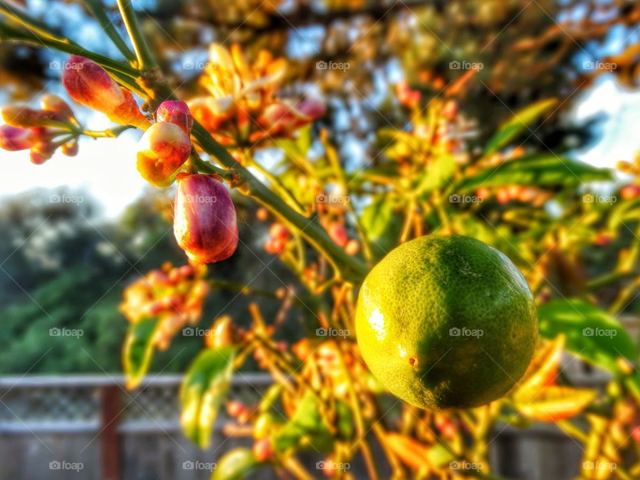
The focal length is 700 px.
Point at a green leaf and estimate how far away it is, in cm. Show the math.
Position in the image: (534, 173)
Opposite edges: (454, 185), (610, 171)
Size in pixels = √((610 − 454)² + (185 − 171)²) = 157 px
Physical size ≈ 6.9 cm
Depth = focal length × physical size / size in pixels = 700 × 6.9 / 157 = 30.8 cm
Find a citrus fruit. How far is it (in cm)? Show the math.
Position in the image: (446, 322)
Opposite edges: (359, 297), (534, 349)
Size in pixels = √((534 − 359)² + (349 − 297)²) = 183 px
Physical size ≈ 4.6 cm
Depth = focal length × physical size / size in pixels = 700 × 4.6 / 183 = 17.6 cm
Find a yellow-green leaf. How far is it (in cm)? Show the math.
Position in the image: (205, 392)
Opposite edges: (192, 440), (217, 349)
Size in pixels = √((217 − 192)² + (440 − 349)²) = 94 px
Physical size ≈ 4.9 cm
Depth = focal length × physical size / size in pixels = 700 × 4.9 / 94 = 36.5 cm
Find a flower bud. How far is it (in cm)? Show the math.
Position in the image: (205, 219)
Opposite edges: (194, 174), (215, 261)
Size in pixels = √((215 − 194)² + (261 − 174)²) = 89 px
Physical size ≈ 2.1 cm
Depth = focal length × physical size / size in pixels = 700 × 2.1 / 89 = 16.5 cm
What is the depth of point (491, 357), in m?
0.175
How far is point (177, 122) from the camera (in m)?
0.161
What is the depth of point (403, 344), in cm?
17.9
